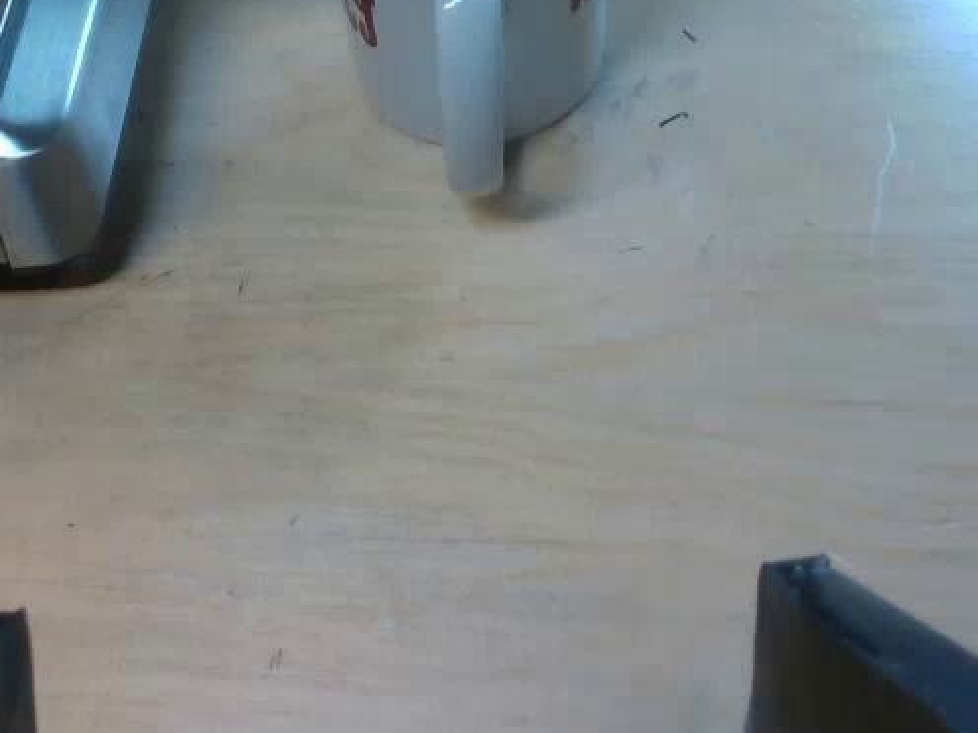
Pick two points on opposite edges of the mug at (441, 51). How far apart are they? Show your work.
Physical span ≈ 7.7 cm
Edge pixels: (353, 51), (606, 51)
Span in the image = 606 - 353 = 253 px
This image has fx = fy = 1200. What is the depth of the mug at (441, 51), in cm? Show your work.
Depth = focal length * physical span / span in the image = 1200 * 7.7 / 253 = 36.5 cm
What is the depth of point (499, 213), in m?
0.359
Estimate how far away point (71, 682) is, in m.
0.299
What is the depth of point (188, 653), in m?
0.298
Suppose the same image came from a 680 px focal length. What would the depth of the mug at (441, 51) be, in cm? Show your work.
Depth = focal length * physical span / span in the image = 680 * 7.7 / 253 = 20.7 cm
